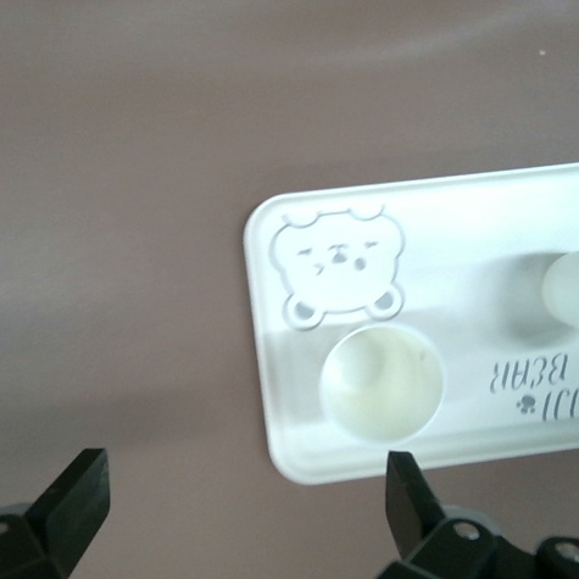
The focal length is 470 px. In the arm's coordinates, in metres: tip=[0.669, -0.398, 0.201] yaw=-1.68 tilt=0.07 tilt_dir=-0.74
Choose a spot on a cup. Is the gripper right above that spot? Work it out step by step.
Cup: pixel (383, 374)
Where the gripper would land: (253, 370)
Error right in the picture ≈ 0.101 m
Error up in the picture ≈ -0.006 m
Picture right, in the arm's axes = (cos(yaw), sin(yaw)) = (cos(-1.68), sin(-1.68)) = (-0.109, -0.994)
Picture up, in the arm's axes = (-sin(yaw), cos(yaw)) = (0.994, -0.109)
Move = error right * picture right + error up * picture up = 0.101 * (-0.109, -0.994) + (-0.006) * (0.994, -0.109) = (-0.017, -0.100) m
New position = tip + move = (0.669, -0.398) + (-0.017, -0.100) = (0.652, -0.498) m
Length of the move = sqrt((-0.017)^2 + (-0.100)^2) = 0.101 m
Lined up (within 0.02 m)? 0.101 >= 0.02, so no
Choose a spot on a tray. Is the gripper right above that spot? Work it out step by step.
Tray: pixel (447, 256)
Where the gripper would land: (253, 370)
Error right in the picture ≈ 0.154 m
Error up in the picture ≈ 0.085 m
Picture right, in the arm's axes = (cos(yaw), sin(yaw)) = (cos(-1.68), sin(-1.68)) = (-0.109, -0.994)
Picture up, in the arm's axes = (-sin(yaw), cos(yaw)) = (0.994, -0.109)
Move = error right * picture right + error up * picture up = 0.154 * (-0.109, -0.994) + 0.085 * (0.994, -0.109) = (0.068, -0.162) m
New position = tip + move = (0.669, -0.398) + (0.068, -0.162) = (0.737, -0.560) m
Length of the move = sqrt(0.068^2 + (-0.162)^2) = 0.176 m
Lined up (within 0.02 m)? 0.176 >= 0.02, so no
